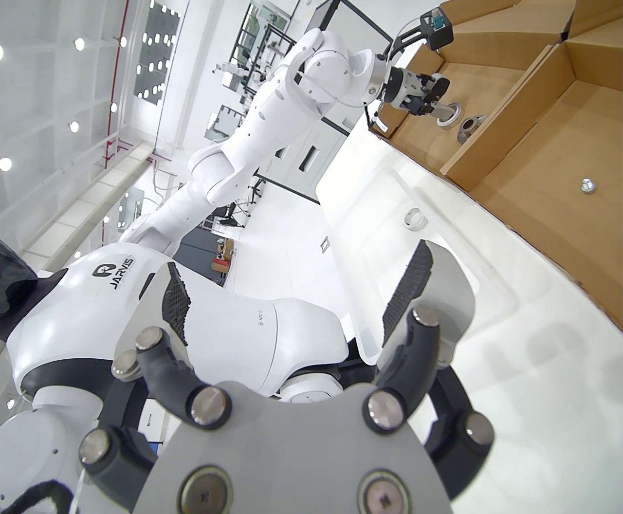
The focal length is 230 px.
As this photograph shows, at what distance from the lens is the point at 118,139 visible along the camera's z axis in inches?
212.69

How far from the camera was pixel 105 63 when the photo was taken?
4304 millimetres

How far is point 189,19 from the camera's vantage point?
14.453 feet

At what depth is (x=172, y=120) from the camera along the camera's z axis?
17.959ft

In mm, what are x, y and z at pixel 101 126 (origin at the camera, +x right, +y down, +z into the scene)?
(-4229, -2675, 4892)

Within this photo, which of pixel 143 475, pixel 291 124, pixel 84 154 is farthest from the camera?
pixel 84 154

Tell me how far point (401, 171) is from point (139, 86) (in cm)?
679.6

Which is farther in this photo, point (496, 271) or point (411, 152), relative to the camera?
point (411, 152)

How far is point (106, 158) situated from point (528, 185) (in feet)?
23.47

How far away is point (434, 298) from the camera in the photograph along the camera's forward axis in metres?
0.08

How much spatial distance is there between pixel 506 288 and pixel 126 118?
23.911 feet

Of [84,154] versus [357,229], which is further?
[84,154]

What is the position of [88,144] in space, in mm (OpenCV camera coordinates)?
(-4380, -2216, 4746)

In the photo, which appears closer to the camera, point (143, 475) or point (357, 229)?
point (143, 475)

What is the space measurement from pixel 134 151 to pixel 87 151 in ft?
3.24

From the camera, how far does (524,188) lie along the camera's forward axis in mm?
294

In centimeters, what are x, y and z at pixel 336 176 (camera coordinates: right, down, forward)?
(13.9, -26.6, 85.0)

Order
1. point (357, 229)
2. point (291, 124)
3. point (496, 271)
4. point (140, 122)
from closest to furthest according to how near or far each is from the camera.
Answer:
point (496, 271) → point (291, 124) → point (357, 229) → point (140, 122)

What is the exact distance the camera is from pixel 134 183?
5.37 meters

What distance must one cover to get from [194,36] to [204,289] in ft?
20.80

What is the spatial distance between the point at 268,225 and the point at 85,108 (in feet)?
13.91

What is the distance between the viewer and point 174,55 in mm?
4715

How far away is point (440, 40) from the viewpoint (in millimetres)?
326
